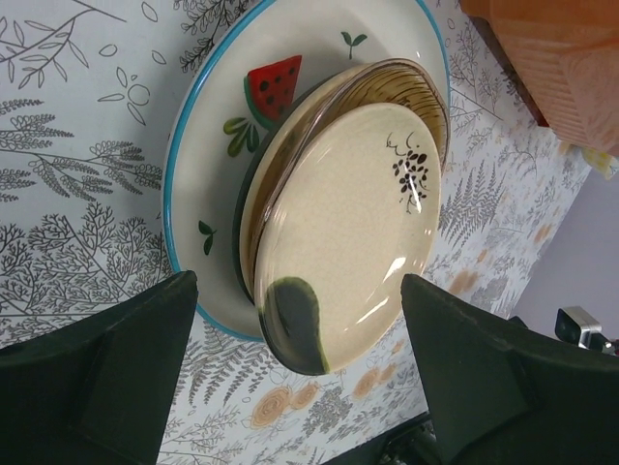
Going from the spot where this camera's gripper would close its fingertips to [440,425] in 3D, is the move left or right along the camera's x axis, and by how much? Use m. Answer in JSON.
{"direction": "right", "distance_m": 0.041}

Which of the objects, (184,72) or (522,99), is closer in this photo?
(184,72)

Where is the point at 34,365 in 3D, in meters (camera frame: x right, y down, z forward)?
(-0.044, 0.021, 0.061)

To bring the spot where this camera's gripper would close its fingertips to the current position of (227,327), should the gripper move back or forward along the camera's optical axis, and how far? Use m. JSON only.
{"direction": "forward", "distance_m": 0.050}

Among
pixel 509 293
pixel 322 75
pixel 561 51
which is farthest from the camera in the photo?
pixel 509 293

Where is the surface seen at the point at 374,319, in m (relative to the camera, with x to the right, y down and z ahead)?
(0.048, 0.054, 0.248)

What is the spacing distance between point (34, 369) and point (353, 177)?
164 millimetres

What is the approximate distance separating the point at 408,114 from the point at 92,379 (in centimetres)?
17.8

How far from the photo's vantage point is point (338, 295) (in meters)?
0.227

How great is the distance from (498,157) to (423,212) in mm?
203

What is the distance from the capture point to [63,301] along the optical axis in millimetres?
159

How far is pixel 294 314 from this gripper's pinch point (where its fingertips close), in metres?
0.050

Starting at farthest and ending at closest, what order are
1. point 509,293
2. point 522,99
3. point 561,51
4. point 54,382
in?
point 509,293
point 522,99
point 561,51
point 54,382

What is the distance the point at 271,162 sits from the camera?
0.152 metres

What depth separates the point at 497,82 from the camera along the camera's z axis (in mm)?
329

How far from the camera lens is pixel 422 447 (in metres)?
0.594

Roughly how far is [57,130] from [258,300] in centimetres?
9.9

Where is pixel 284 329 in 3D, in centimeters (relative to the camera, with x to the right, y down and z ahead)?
(-0.8, 4.5, 18.5)

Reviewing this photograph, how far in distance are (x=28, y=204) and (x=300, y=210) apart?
0.107 metres

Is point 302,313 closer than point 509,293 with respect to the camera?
Yes

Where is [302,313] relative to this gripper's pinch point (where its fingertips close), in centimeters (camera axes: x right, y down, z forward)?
(0.2, 2.3, 5.2)

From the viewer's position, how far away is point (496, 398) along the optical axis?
77 mm

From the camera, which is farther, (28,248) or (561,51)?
(561,51)

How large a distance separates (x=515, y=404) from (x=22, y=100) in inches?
6.35

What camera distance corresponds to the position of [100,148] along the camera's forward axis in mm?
144

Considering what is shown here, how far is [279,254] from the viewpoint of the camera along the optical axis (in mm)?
177

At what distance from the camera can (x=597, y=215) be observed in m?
0.719
